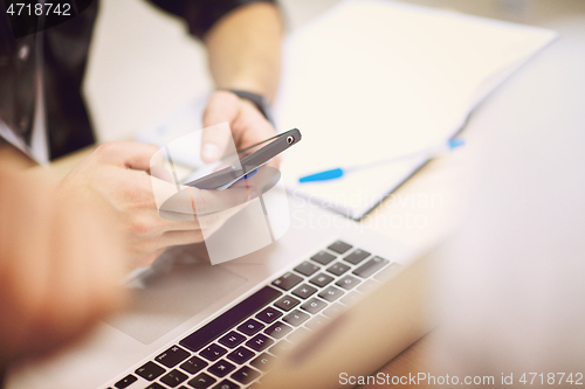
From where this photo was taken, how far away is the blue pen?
67cm
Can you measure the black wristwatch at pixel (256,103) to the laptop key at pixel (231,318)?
29cm
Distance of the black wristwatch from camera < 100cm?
Yes
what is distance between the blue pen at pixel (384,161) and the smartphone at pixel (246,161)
17cm
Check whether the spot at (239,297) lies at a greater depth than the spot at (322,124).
No
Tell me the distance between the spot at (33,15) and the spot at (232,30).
23cm
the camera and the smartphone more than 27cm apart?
Yes
